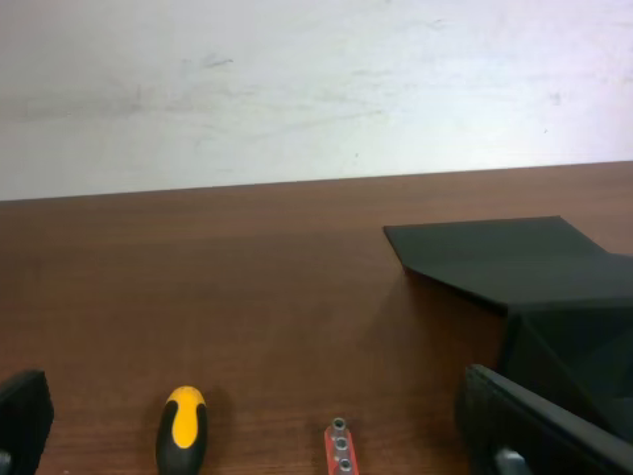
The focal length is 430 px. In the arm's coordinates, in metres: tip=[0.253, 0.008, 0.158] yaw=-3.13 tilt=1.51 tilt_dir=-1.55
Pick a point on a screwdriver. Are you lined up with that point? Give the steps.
Screwdriver: pixel (182, 430)
Where the gripper would land if lowered vertically: below the picture
Gap right in the picture ≈ -0.050 m
Gap up in the picture ≈ 0.093 m
Picture right, in the arm's axes = (cos(yaw), sin(yaw)) = (cos(-3.13), sin(-3.13)) = (-1.000, -0.012)
Picture up, in the arm's axes = (-sin(yaw), cos(yaw)) = (0.012, -1.000)
Move = gap right × picture right + gap up × picture up = -0.050 × (-1.000, -0.012) + 0.093 × (0.012, -1.000) = (0.051, -0.092) m
Goal = tip + move = (0.253, 0.008) + (0.051, -0.092) = (0.304, -0.084) m
Length of the move = √(0.051² + (-0.092)²) = 0.105 m
Lined up (within 0.02 m)? 0.105 ≥ 0.02, so no
